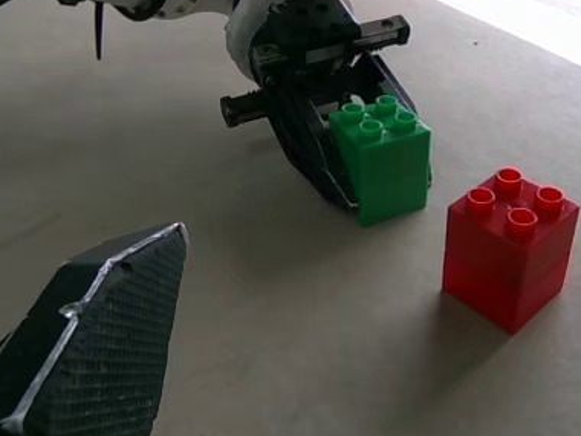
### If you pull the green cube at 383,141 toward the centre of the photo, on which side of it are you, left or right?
left

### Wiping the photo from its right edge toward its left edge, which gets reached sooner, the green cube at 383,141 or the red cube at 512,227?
the red cube

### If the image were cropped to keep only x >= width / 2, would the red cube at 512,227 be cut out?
no

